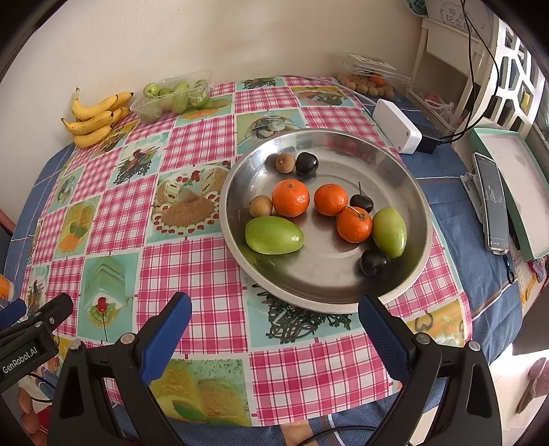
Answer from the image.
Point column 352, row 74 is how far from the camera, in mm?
407 mm.
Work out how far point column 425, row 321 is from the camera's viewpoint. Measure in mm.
165 mm.
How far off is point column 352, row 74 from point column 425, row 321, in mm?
573 mm.
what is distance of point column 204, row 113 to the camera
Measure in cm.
35.1 cm.
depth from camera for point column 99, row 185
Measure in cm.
28.9 cm.
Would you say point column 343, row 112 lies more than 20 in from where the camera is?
Nope.
